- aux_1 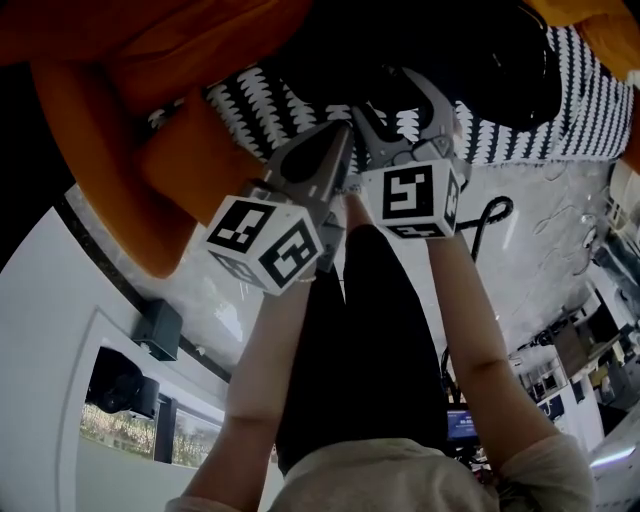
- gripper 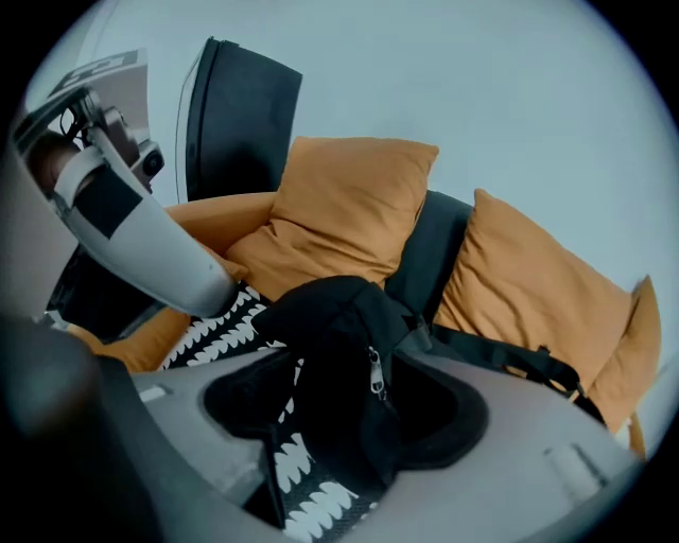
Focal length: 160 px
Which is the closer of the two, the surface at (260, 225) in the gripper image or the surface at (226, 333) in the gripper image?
the surface at (226, 333) in the gripper image
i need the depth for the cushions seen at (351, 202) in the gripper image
roughly 0.301 metres
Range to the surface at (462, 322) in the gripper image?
roughly 0.233 metres
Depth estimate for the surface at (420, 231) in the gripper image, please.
roughly 0.346 metres
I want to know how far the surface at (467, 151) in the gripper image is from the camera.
roughly 0.280 metres
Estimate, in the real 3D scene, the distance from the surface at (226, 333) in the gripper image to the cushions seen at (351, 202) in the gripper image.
roughly 0.337 metres
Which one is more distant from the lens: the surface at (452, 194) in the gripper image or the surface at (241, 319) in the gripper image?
the surface at (452, 194) in the gripper image
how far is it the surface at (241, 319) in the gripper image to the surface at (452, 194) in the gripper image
roughly 0.556 metres
